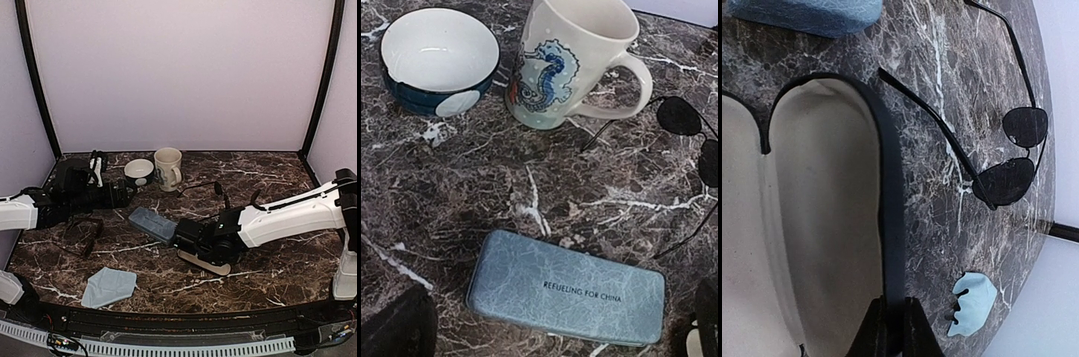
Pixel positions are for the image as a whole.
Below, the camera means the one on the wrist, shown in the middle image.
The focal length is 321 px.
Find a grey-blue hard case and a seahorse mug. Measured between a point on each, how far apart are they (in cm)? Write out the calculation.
Grey-blue hard case: pixel (566, 288), depth ≈ 22.1 cm
Seahorse mug: pixel (569, 49), depth ≈ 24.0 cm
Difference in the image plane ≈ 18.0 cm
Depth difference = 24.0 - 22.1 = 1.9 cm
Straight-line distance = sqrt(difference in the image plane^2 + depth difference^2) = sqrt(18.0^2 + 1.9^2) = 18.1 cm
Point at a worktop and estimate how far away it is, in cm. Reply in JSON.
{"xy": [381, 189], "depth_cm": 23.9}
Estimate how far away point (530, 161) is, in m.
0.313
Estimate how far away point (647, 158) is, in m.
0.378
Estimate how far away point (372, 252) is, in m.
0.209
